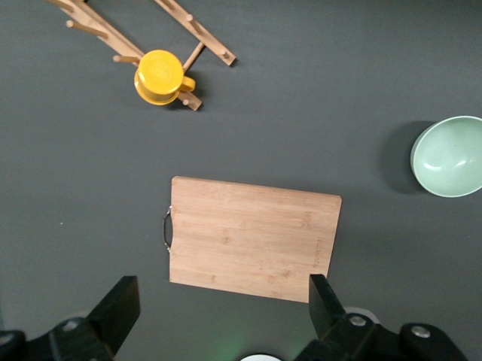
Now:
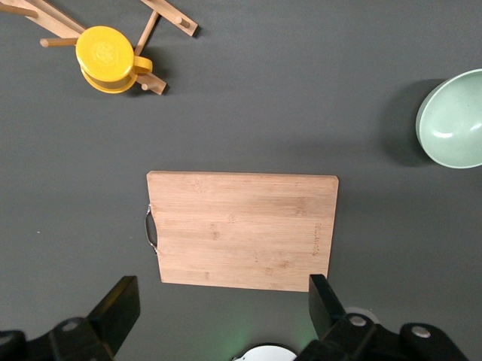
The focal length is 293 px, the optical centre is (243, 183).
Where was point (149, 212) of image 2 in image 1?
[168, 213]
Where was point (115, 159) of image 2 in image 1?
[145, 163]
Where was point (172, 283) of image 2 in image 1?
[179, 283]
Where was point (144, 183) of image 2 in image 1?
[169, 187]
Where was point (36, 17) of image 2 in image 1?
[106, 38]
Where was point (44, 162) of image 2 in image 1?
[81, 158]
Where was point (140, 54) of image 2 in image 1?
[185, 75]
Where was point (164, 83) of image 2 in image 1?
[200, 101]
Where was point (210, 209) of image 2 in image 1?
[225, 215]
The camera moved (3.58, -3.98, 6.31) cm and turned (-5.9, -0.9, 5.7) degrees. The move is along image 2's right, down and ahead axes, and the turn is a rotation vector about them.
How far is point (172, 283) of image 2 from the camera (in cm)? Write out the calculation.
Same point in image 1: (179, 283)
Lens distortion: small
With the camera's turn undone = (179, 283) rotated by (5.9, 0.9, -5.7) degrees = (194, 256)
Shift in y = 256 - 283 = -27 px
Pixels from centre = 256 - 183 = 73 px
Depth = (focal length · move down - pixels from centre · move ahead) / shift = (293 · (-3.98) - 73 · 6.31) / (-27) = (-1166.14 - 460.63) / (-27) = -1626.77 / (-27) = 60.3 cm
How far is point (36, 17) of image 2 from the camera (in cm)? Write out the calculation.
Same point in image 1: (106, 38)
Lens distortion: small
With the camera's turn undone = (106, 38) rotated by (5.9, 0.9, -5.7) degrees = (88, 15)
Shift in x = 88 - 36 = 52 px
Pixels from centre = 88 - 243 = -155 px
Depth = (focal length · move right - pixels from centre · move ahead) / shift = (293 · 3.58 - (-155) · 6.31) / 52 = (1048.94 - (-978.05)) / 52 = 2026.99 / 52 = 39.0 cm
